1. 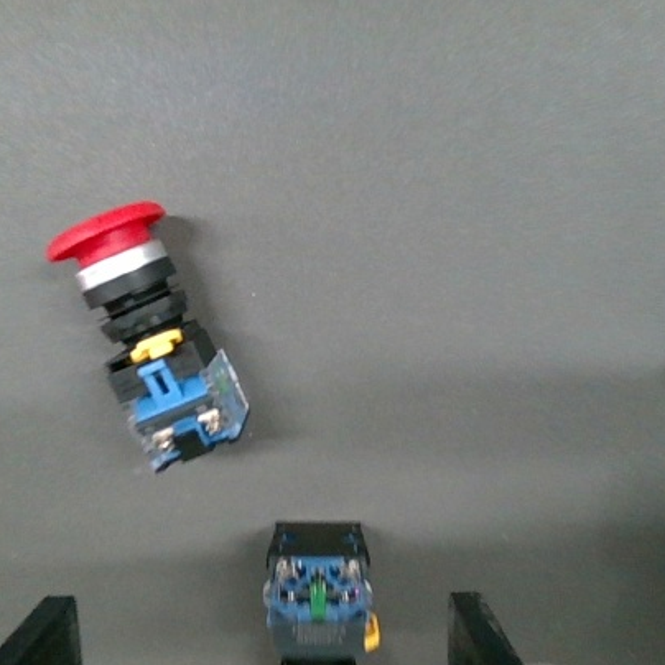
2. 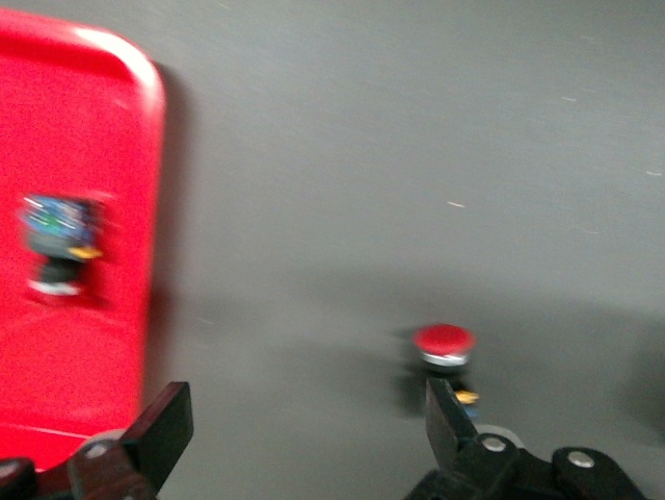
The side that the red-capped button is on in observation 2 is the right.
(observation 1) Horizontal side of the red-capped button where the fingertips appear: right
